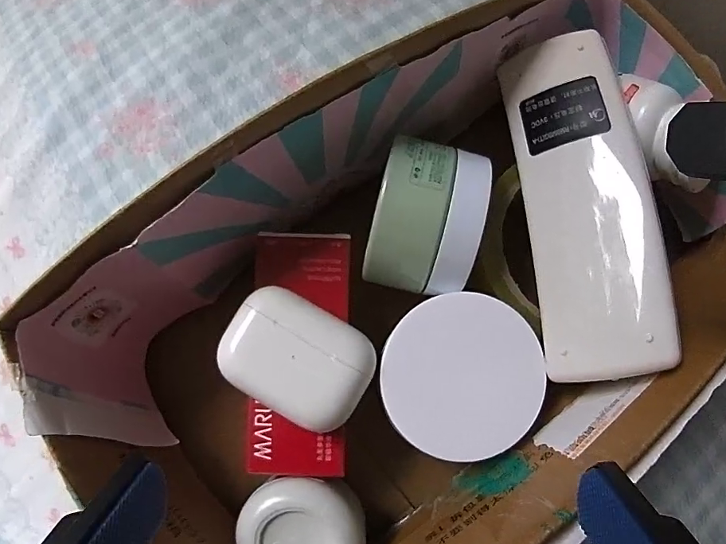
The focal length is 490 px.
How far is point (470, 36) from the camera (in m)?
0.169
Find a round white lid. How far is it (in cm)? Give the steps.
Pixel: (462, 378)
Edge pixels: (445, 294), (479, 460)
Size in the image = sqrt((479 - 445)^2 + (460 - 294)^2) = 169 px
True size: about 6.7 cm
Depth = focal length * true size / size in the image = 490 * 6.7 / 169 = 19.4 cm
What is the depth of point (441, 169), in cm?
18.5
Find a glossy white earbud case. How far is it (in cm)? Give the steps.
Pixel: (295, 368)
Edge pixels: (232, 320), (361, 397)
Size in the image = sqrt((361 - 232)^2 + (397 - 320)^2) = 150 px
True size: about 5.7 cm
Depth = focal length * true size / size in the image = 490 * 5.7 / 150 = 18.6 cm
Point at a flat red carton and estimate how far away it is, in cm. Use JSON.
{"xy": [303, 442], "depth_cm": 19.3}
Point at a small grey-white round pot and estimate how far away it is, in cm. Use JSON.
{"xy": [299, 538], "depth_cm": 18.3}
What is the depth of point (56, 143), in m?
0.251
